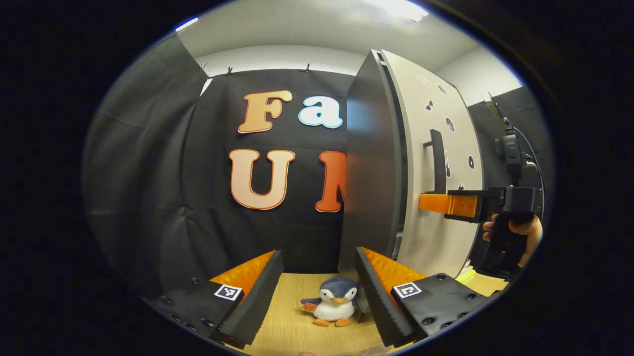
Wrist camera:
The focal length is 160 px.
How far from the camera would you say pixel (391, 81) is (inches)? 10.7 in
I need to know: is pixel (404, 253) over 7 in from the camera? Yes
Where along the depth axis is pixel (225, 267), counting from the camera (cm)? 66.1 cm
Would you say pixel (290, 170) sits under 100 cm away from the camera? Yes
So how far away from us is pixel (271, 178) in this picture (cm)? 70.1 cm
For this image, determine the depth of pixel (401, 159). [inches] 10.4 in
